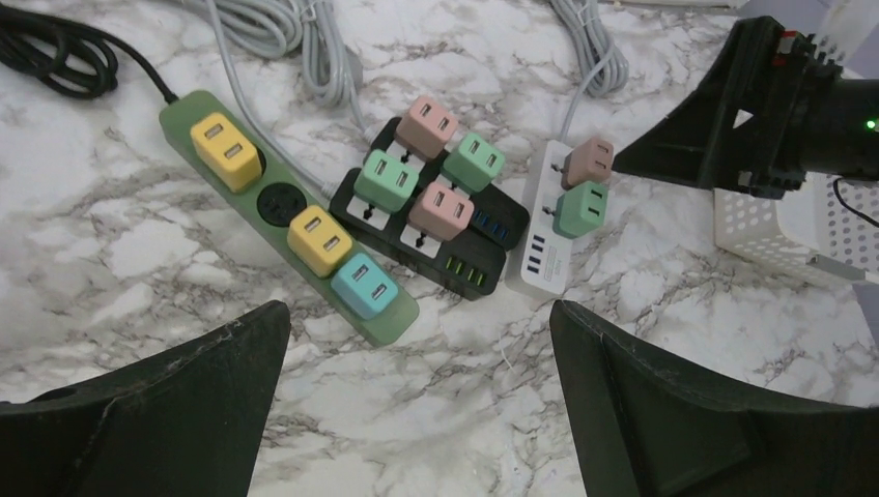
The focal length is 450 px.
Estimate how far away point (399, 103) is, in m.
0.44
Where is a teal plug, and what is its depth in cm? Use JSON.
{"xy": [474, 163], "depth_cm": 36.2}
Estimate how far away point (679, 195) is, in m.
0.55
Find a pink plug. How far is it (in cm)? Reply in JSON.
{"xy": [441, 212], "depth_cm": 34.1}
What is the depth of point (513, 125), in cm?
48.6
